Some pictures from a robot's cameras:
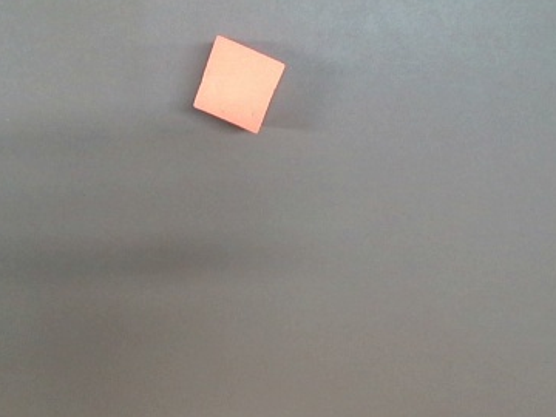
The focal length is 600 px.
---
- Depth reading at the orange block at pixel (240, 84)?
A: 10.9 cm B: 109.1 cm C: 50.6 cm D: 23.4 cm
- C
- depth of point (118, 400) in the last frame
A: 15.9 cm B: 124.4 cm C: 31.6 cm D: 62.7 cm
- D
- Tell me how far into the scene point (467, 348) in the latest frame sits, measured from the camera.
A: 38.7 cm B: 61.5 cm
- B
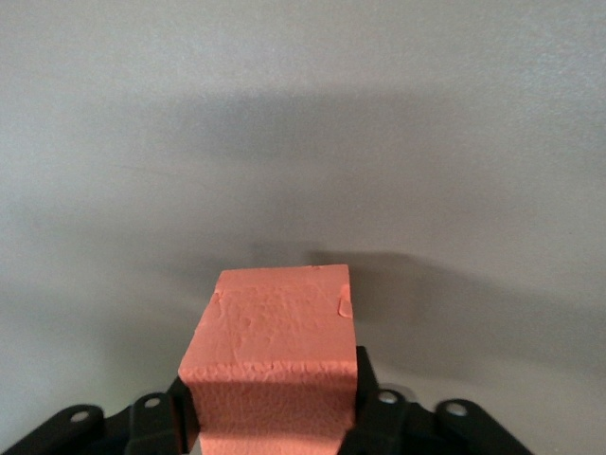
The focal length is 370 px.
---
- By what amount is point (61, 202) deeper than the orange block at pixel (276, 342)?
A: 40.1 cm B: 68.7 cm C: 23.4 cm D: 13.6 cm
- D
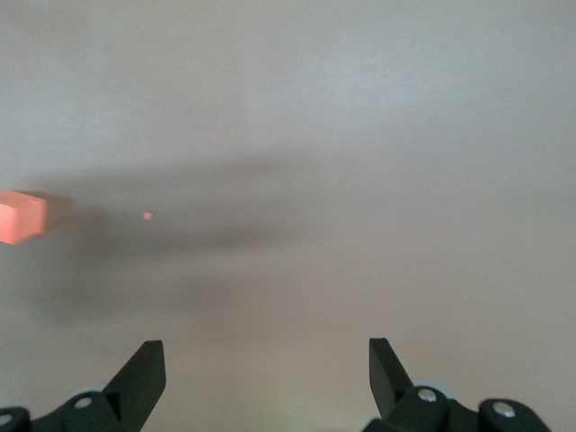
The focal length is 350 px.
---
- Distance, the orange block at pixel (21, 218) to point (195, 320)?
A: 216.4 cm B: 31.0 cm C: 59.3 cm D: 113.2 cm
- B
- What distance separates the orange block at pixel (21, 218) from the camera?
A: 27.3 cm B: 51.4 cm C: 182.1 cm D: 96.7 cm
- B
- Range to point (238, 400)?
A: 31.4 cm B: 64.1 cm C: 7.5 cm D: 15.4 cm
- B
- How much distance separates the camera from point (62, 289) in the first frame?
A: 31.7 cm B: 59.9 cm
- B
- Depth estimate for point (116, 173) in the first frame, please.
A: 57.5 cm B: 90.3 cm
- A
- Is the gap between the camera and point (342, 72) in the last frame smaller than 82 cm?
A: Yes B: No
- A
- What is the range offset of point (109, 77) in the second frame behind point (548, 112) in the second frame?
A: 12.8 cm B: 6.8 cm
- B
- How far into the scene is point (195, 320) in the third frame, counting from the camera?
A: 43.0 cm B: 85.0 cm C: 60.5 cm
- C
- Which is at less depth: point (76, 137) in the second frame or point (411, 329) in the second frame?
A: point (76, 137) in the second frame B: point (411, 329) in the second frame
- B
